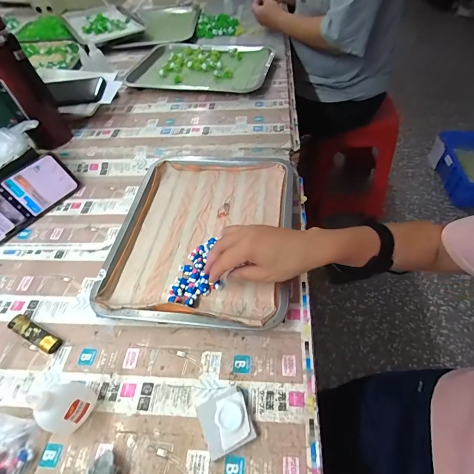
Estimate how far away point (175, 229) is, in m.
0.456
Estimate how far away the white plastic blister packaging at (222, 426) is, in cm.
31.1
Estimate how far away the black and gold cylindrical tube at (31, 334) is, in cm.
38.6
